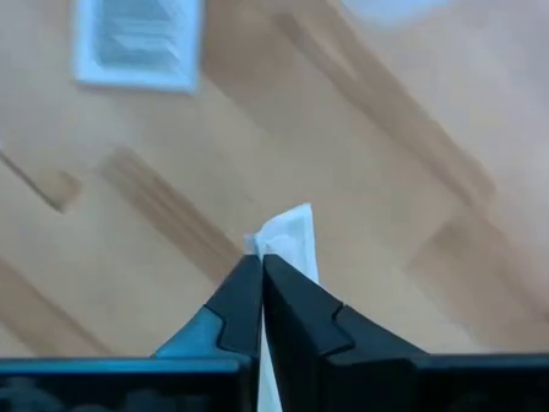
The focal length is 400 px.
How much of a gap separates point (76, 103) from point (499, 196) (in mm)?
190

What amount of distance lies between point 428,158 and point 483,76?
0.04 meters

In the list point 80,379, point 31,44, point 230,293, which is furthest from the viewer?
point 31,44

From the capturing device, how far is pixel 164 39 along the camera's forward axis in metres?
0.16

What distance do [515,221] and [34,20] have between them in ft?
0.74

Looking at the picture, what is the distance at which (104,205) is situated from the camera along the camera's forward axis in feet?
0.55

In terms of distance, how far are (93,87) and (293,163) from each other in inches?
3.59

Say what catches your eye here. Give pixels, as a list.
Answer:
- white packet [286, 240]

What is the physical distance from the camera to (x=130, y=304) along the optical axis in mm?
172

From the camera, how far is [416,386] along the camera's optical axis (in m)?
0.04

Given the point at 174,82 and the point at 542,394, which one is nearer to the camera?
the point at 542,394

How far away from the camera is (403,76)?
0.18 meters

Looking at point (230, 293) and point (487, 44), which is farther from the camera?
point (487, 44)

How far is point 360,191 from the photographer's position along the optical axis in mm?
180

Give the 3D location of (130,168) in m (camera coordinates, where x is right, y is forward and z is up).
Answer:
(-0.062, 0.167, 0.016)

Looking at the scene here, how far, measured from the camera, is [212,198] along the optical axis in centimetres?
17.2

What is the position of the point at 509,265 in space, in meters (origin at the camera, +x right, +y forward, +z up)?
(0.106, 0.192, -0.027)

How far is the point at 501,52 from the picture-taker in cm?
18.2
